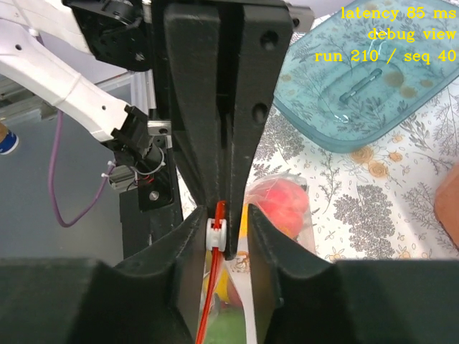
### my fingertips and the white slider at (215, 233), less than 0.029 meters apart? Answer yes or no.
yes

